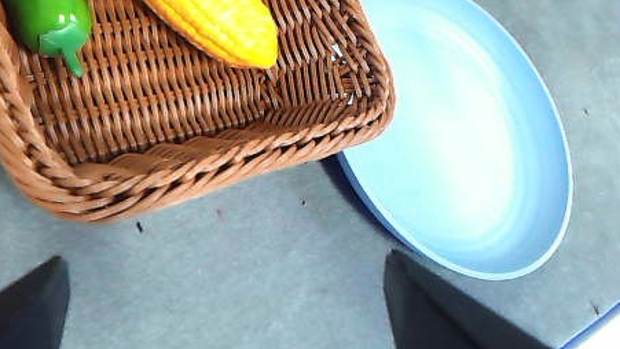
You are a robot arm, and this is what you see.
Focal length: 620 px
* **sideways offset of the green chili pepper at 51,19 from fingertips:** left 7.7 cm
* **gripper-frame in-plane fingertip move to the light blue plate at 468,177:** right 15.6 cm; down 10.9 cm
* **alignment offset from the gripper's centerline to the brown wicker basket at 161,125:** left 3.5 cm; down 4.3 cm
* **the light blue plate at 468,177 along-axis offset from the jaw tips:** 26.8 cm
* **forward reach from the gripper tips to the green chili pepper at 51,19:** 16.0 cm
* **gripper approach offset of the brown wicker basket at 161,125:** 19.1 cm
